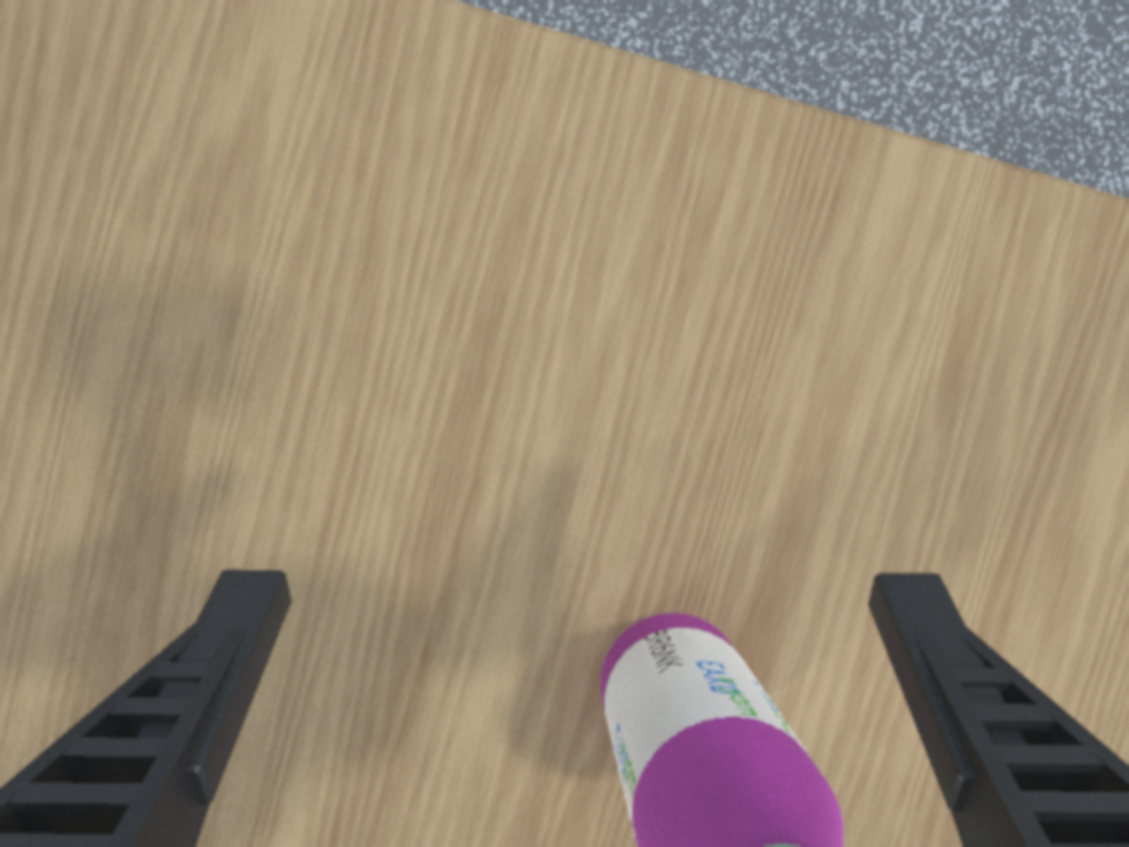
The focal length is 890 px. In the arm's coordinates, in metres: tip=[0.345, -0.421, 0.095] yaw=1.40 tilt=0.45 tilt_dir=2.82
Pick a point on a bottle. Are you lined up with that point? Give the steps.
Bottle: at (708, 745)
Going straight down, the gripper lands at: (545, 456)
Gap right in the picture ≈ 0.033 m
Gap up in the picture ≈ -0.051 m
Picture right, in the arm's axes = (cos(yaw), sin(yaw)) = (cos(1.40), sin(1.40)) = (0.170, 0.985)
Picture up, in the arm's axes = (-sin(yaw), cos(yaw)) = (-0.985, 0.170)
Move = gap right · picture right + gap up · picture up = 0.033 · (0.170, 0.985) + (-0.051) · (-0.985, 0.170) = (0.056, 0.024) m
Goal = tip + move = (0.345, -0.421) + (0.056, 0.024) = (0.401, -0.397) m
Length of the move = √(0.056² + 0.024²) = 0.061 m
Lined up (within 0.02 m)? 0.061 ≥ 0.02, so no
